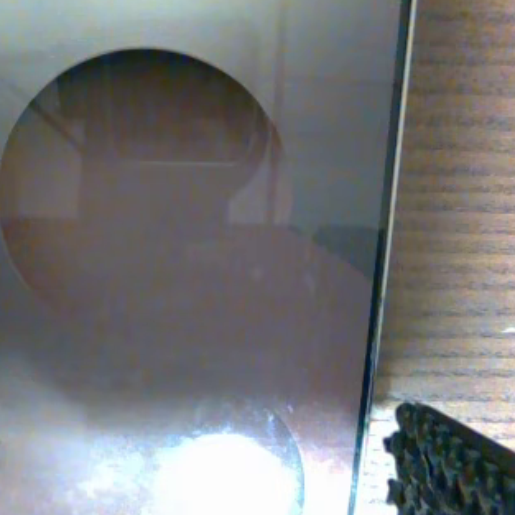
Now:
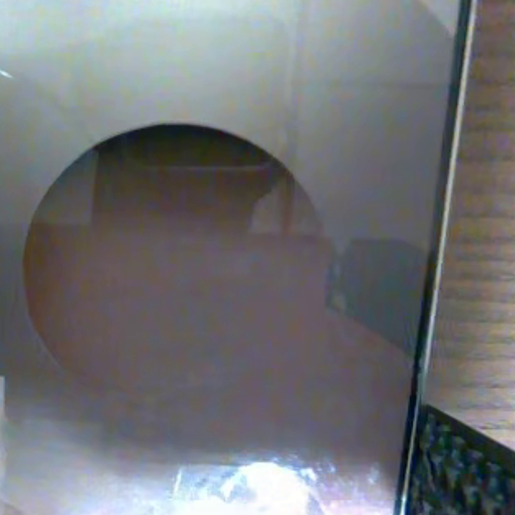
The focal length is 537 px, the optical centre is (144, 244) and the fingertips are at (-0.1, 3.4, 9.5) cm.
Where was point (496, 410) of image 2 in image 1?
[453, 338]
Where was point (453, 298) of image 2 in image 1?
[409, 230]
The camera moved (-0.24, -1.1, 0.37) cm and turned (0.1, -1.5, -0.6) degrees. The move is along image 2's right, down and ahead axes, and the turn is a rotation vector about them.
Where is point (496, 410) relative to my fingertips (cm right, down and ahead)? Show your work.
Match in image 1: (453, 338)
Lens distortion: small
With the camera's turn undone = (453, 338) rotated by (-0.1, 1.5, 0.6) degrees = (471, 344)
Parallax in y = 344 - 410 = -66 px
Pixels from centre = 344 - 244 = 100 px
Depth = (focal length * move down - pixels from centre * move ahead) / parallax = (537 * (-1.1) - 100 * 0.37) / (-66) = (-590.7 - 37) / (-66) = -627.7 / (-66) = 9.5 cm
Right of the camera = (x - centre x) * depth / focal length = (496 - 144) * 9.5 / 537 = 6.2 cm
Down from the camera = (y - centre y) * depth / focal length = (410 - 244) * 9.5 / 537 = 2.9 cm
From the fingertips = (right, down, depth) - fingertips = (6.2, 2.9, 9.5) - (-0.1, 3.4, 9.5) = (6.3, -0.5, 0.0) cm
Between the fingers? no
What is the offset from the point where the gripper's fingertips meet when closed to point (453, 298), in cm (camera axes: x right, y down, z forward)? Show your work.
Match in image 1: (409, 230)
Lens distortion: small
With the camera's turn undone = (409, 230) rotated by (-0.1, 1.5, 0.6) degrees = (427, 234)
Parallax in y = 234 - 298 = -64 px
Pixels from centre = 234 - 244 = -10 px
Depth = (focal length * move down - pixels from centre * move ahead) / parallax = (537 * (-1.1) - (-10) * 0.37) / (-64) = (-590.7 - (-3.7)) / (-64) = -587 / (-64) = 9.2 cm
Right of the camera = (x - centre x) * depth / focal length = (453 - 144) * 9.2 / 537 = 5.3 cm
Down from the camera = (y - centre y) * depth / focal length = (298 - 244) * 9.2 / 537 = 0.9 cm
From the fingertips = (right, down, depth) - fingertips = (5.3, 0.9, 9.2) - (-0.1, 3.4, 9.5) = (5.4, -2.5, -0.3) cm
Between the fingers? no
